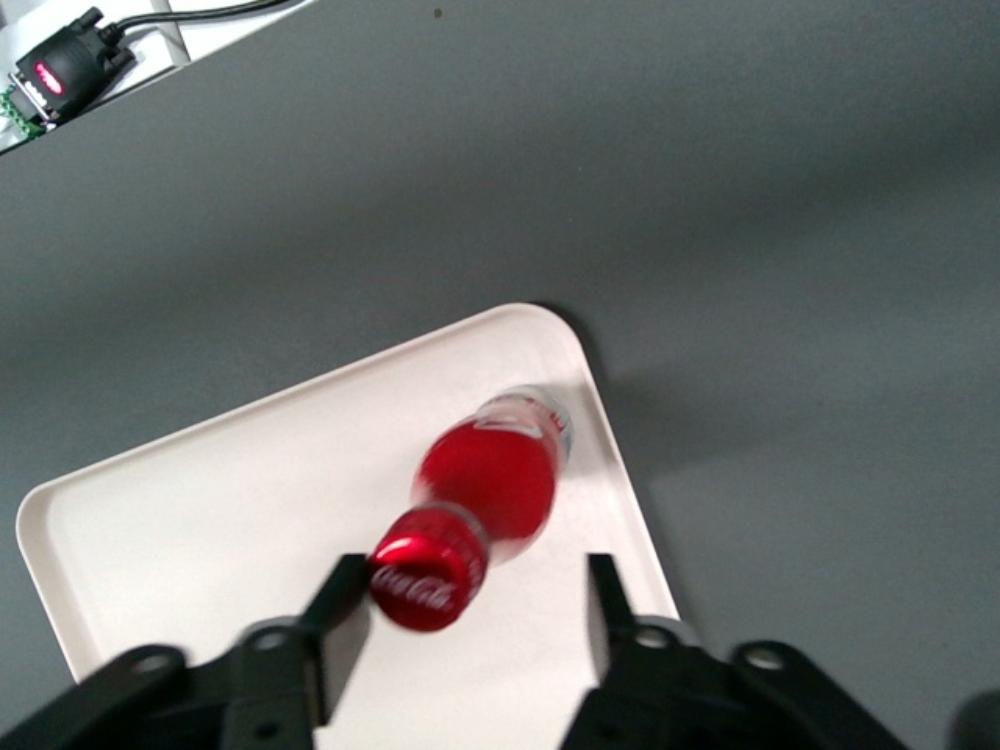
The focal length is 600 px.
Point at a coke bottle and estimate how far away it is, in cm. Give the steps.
Pixel: (485, 483)
Edges: (422, 459), (517, 552)
Span in the image = √((517 - 422)² + (552 - 459)²) = 133 px
Physical span ≈ 4.3 cm
Depth = focal length × physical span / span in the image = 600 × 4.3 / 133 = 19.4 cm
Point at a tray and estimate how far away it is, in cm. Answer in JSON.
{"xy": [210, 530], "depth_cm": 35.7}
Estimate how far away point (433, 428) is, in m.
0.329
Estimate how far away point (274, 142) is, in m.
0.325
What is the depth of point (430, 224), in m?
0.317
